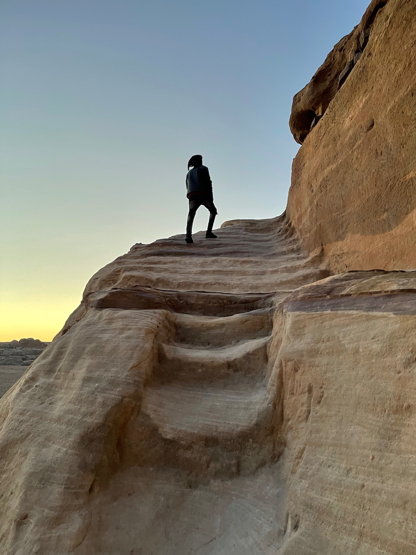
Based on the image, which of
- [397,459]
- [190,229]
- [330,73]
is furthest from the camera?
[190,229]

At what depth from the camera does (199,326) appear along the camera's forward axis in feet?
11.8

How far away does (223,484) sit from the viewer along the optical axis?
2.40m

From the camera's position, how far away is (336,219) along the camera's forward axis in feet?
15.1

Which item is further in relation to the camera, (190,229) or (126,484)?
(190,229)

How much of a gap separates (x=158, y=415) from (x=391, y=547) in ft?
5.53

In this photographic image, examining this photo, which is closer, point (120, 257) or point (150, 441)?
point (150, 441)

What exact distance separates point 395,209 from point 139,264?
3.63 m

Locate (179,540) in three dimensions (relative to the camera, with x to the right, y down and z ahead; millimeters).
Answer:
(-185, 1715, 2213)

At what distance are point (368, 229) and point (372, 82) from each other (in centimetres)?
170

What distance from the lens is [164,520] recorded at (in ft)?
7.59

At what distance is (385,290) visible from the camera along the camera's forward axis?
2285 millimetres

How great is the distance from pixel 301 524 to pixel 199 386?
1.30 m

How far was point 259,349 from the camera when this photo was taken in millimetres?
3045

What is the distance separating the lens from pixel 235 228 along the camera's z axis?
7.39 meters

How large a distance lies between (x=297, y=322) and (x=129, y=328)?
1.55 meters

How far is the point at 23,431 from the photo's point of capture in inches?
106

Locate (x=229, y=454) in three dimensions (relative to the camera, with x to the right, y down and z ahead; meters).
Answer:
(0.16, 1.30, 2.49)

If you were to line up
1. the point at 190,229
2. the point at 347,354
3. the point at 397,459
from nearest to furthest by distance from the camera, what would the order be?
the point at 397,459, the point at 347,354, the point at 190,229

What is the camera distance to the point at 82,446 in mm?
2484

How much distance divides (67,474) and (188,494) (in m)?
0.86

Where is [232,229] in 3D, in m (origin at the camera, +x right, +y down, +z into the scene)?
(0.53, -1.03, 7.29)

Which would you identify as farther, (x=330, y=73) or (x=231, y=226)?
(x=231, y=226)
